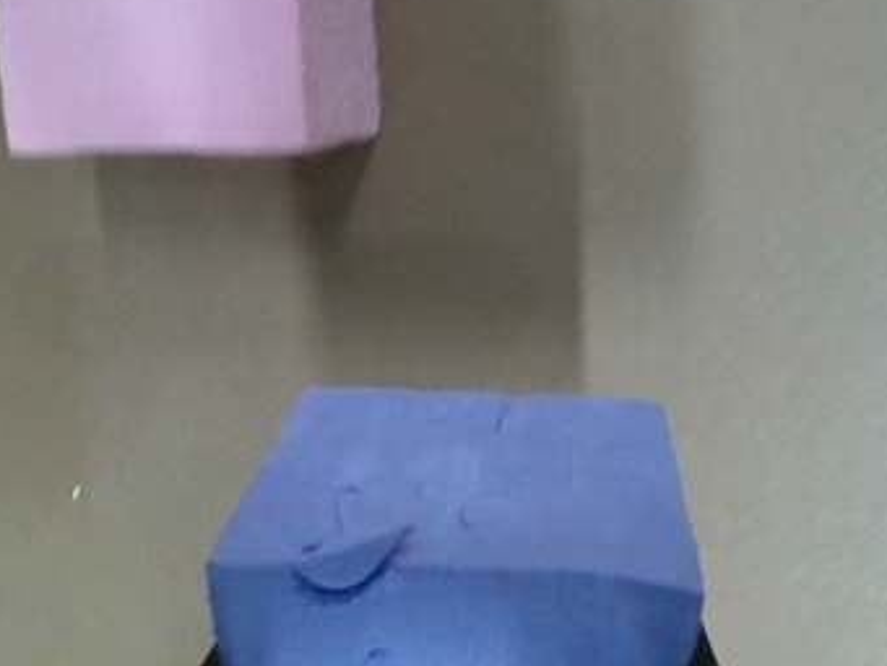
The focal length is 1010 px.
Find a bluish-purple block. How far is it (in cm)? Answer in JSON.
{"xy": [459, 589], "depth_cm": 12.2}
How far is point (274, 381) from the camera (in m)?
0.267
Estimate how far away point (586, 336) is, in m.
0.251
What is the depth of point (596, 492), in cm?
14.2
